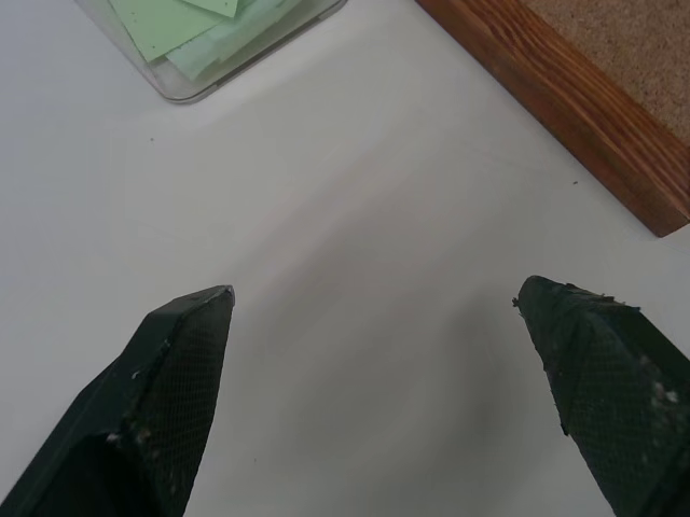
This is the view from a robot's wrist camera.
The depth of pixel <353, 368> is 128 mm.
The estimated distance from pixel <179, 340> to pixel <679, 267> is 152 mm.
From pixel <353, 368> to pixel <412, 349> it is 19 mm.
